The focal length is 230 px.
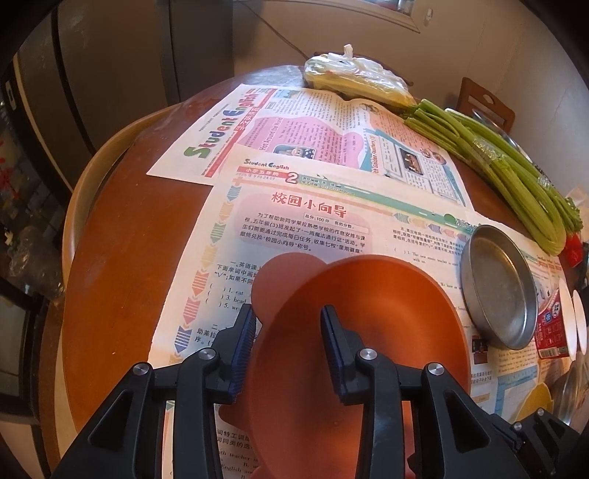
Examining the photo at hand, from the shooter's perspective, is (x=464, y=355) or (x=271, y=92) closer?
(x=464, y=355)

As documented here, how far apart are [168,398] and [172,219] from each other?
141mm

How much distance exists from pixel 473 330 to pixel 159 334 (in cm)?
24.4

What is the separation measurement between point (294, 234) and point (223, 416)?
129 millimetres

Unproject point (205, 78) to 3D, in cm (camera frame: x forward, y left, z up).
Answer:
(65.8, 33.5, 68.9)

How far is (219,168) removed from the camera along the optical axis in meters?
0.197

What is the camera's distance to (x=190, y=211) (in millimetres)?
171

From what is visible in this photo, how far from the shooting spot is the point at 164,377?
66 mm

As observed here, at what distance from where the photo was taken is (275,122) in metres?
0.248

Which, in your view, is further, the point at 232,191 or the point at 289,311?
the point at 232,191

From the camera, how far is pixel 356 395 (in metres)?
0.065

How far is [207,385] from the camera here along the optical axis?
65mm

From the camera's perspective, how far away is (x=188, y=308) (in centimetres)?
13.3

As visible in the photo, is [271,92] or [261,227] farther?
[271,92]

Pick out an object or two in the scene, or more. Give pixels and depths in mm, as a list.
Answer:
- newspaper sheets (295, 217): 175 mm
- orange bowl (367, 332): 131 mm

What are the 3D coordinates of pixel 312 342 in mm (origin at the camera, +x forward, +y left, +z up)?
(120, -12, -50)

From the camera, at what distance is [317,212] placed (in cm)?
18.0

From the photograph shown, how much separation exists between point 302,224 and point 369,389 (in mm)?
130
